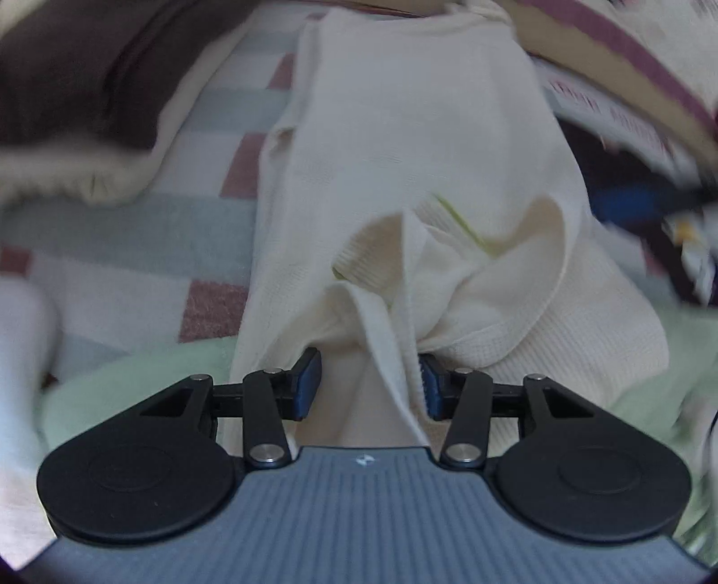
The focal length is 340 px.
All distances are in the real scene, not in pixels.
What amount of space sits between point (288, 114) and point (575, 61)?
46.0cm

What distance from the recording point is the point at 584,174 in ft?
0.967

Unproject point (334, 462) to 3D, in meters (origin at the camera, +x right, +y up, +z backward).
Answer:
(-0.006, -0.034, -0.061)

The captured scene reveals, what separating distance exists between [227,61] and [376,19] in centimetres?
21.5

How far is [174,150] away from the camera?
23.1 centimetres

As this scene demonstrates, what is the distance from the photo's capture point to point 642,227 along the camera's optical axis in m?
0.286

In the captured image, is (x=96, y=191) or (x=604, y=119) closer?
(x=96, y=191)

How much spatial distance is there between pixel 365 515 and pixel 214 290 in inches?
7.25

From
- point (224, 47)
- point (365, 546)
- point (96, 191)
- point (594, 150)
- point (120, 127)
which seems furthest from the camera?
point (594, 150)

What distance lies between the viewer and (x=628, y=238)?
27.2 centimetres

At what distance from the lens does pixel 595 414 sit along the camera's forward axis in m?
0.067

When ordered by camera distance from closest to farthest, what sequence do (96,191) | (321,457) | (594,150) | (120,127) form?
(321,457)
(120,127)
(96,191)
(594,150)

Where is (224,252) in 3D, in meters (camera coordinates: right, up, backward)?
(-0.093, 0.026, -0.210)

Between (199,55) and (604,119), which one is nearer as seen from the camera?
(199,55)

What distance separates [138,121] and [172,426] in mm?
208

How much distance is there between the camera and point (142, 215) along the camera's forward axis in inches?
8.26

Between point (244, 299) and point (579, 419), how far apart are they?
7.38 inches

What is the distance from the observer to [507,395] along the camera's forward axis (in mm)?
92

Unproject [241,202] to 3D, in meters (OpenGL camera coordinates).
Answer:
(-0.087, 0.064, -0.223)

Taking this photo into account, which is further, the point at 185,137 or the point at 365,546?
the point at 185,137

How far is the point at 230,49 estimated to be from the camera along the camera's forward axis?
271mm

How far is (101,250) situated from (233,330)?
13.3 centimetres

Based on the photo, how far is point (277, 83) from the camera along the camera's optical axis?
0.271m
